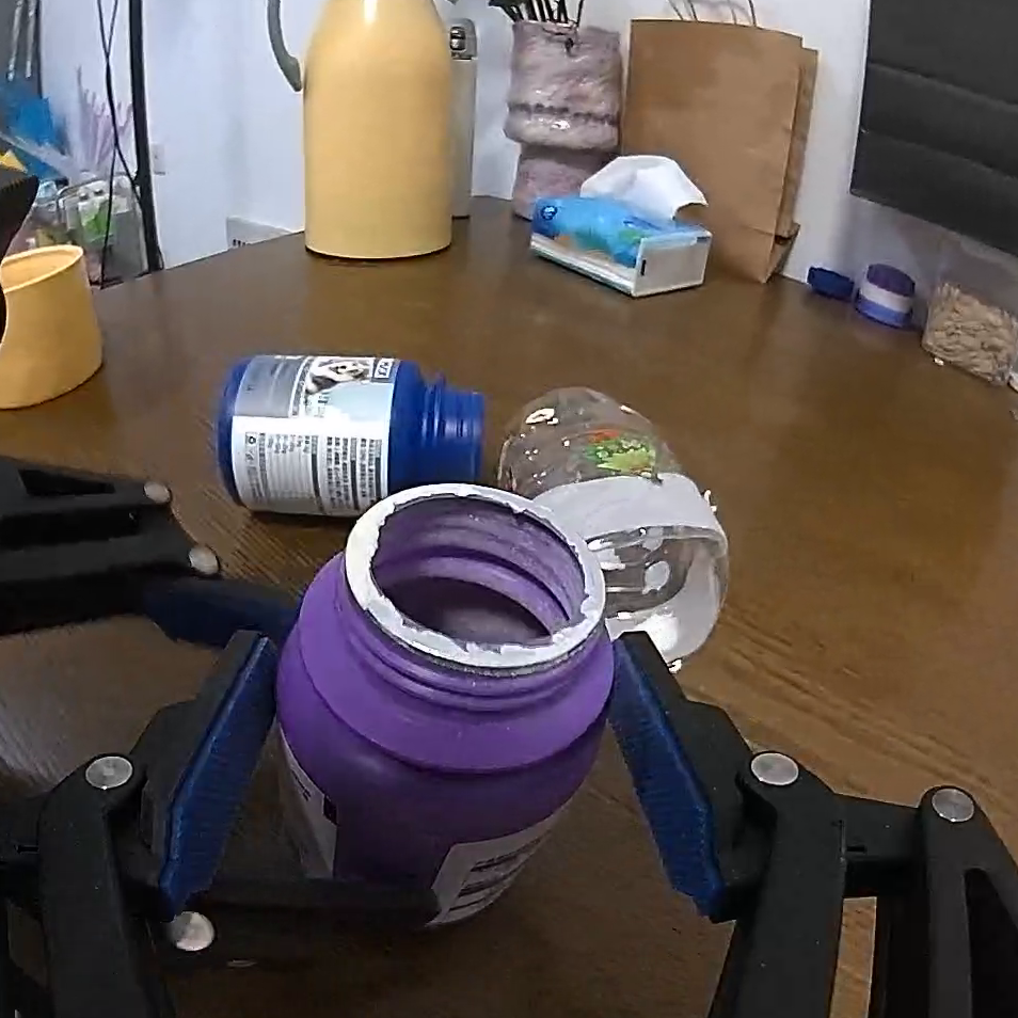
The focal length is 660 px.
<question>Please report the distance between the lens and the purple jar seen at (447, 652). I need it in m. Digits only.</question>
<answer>0.090</answer>
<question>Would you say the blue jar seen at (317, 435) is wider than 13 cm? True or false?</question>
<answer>false</answer>
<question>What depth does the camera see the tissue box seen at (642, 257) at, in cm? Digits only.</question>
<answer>48.5</answer>
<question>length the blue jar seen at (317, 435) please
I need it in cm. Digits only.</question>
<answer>9.8</answer>
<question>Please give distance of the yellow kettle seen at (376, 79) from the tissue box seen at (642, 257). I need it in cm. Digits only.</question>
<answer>26.3</answer>
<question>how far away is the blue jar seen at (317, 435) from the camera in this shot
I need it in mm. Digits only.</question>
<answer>229</answer>
